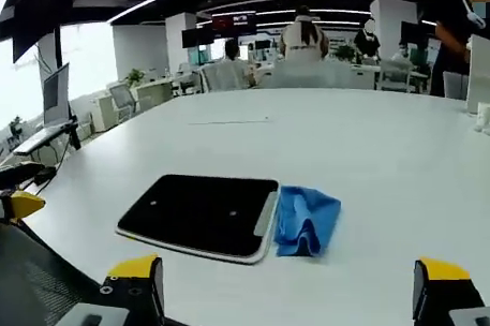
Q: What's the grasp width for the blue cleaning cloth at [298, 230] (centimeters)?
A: 7.1 cm
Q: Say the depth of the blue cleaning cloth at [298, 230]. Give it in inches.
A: 9.4 in
